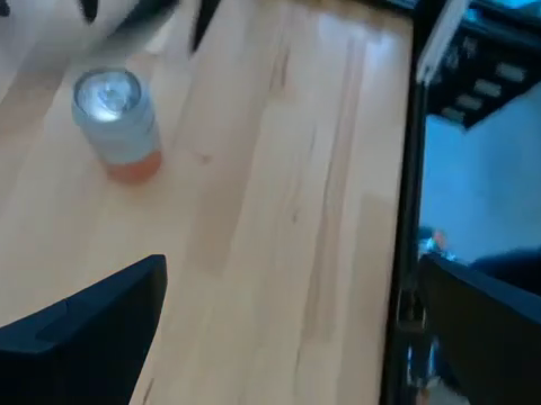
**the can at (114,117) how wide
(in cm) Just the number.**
6.1

